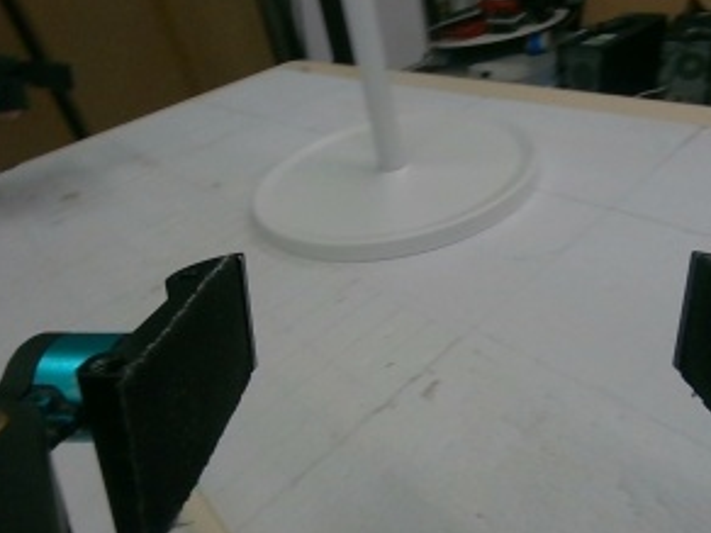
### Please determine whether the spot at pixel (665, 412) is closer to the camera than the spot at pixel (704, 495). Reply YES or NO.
NO

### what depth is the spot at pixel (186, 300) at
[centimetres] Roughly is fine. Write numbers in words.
eight centimetres

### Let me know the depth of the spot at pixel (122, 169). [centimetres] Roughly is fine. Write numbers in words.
fifty-five centimetres

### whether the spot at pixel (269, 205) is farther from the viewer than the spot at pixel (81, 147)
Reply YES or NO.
NO

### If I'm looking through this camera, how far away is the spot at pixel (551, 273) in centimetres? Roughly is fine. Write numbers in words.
twenty-six centimetres

